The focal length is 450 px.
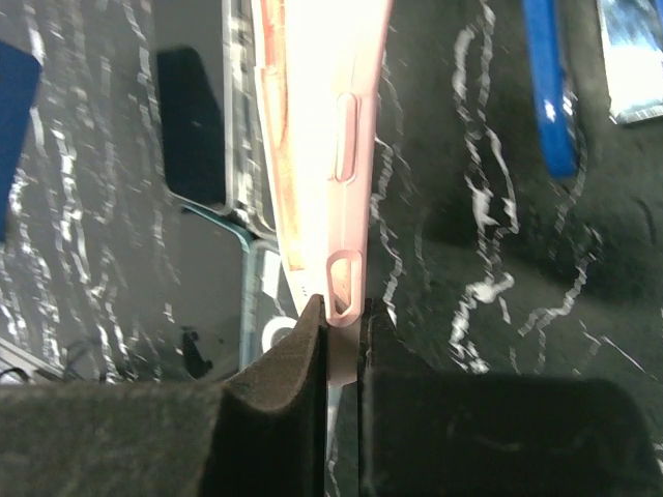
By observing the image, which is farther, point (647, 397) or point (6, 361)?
point (6, 361)

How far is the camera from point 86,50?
349mm

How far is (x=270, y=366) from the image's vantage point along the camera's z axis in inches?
3.43

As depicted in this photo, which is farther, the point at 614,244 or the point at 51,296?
the point at 51,296

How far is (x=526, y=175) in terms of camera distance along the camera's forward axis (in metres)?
0.177

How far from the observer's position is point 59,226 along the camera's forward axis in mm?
460

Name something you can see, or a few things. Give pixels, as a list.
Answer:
- case [321, 135]

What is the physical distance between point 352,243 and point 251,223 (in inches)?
7.43

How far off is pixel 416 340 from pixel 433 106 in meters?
0.117

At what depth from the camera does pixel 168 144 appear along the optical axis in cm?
31.3

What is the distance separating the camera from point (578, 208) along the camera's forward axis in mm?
168

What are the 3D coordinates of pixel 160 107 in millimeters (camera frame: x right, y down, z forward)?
(-113, -94, 309)

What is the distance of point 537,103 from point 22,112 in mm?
326

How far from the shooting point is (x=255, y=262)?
0.289 m

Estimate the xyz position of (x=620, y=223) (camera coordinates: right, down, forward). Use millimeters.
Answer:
(109, -10, 160)

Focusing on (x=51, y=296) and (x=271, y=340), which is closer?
(x=271, y=340)

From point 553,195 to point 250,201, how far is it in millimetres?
176

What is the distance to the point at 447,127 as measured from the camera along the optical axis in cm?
19.3
